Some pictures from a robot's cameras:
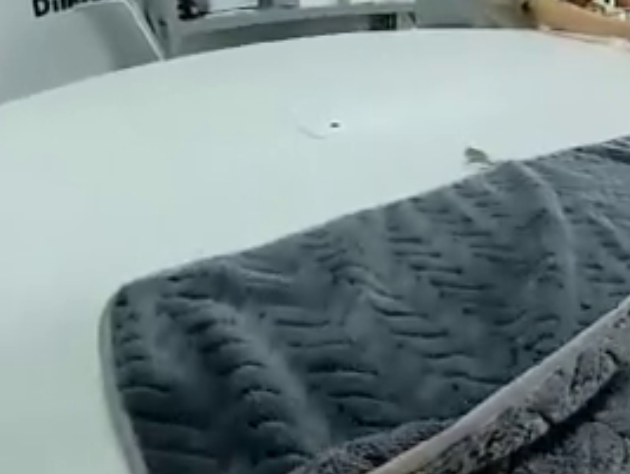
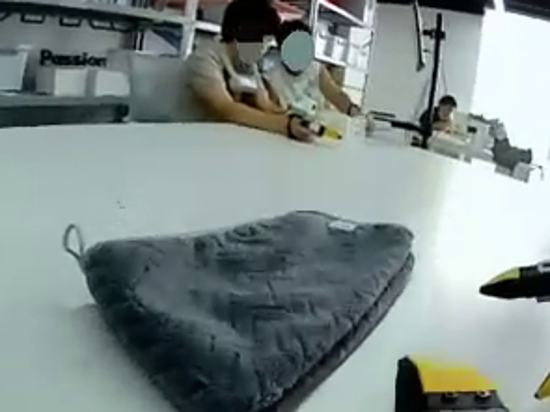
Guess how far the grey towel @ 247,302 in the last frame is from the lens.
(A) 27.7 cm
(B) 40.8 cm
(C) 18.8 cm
A
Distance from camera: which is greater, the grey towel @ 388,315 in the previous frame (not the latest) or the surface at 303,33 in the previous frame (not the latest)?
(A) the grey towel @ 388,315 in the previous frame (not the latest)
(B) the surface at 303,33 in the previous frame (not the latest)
B
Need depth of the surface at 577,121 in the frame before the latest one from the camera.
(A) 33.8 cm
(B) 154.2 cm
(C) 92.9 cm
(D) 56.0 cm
D
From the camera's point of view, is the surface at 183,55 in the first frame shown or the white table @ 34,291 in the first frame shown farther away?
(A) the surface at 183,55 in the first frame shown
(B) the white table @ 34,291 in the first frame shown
A
